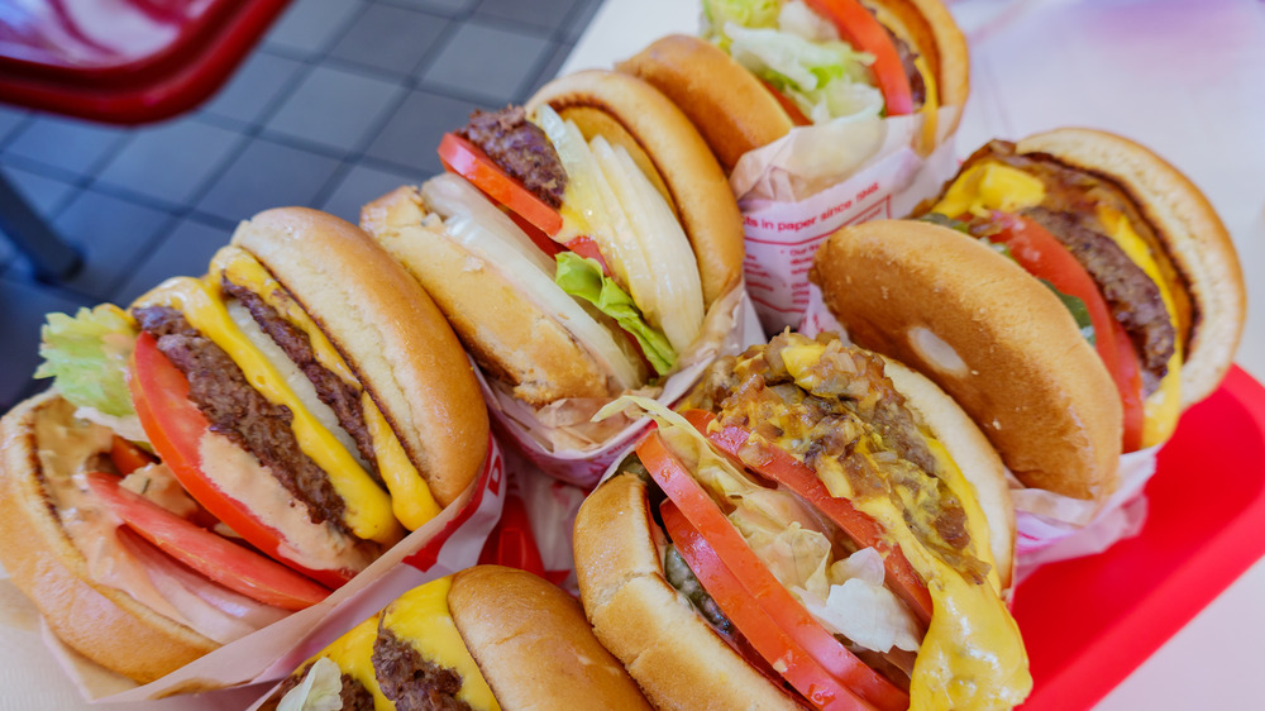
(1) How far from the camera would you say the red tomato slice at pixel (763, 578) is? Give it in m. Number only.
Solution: 0.187
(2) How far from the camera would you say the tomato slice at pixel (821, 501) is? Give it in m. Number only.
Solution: 0.194
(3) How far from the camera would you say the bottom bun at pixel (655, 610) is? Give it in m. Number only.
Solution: 0.187
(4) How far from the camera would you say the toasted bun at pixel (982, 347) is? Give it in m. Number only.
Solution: 0.209
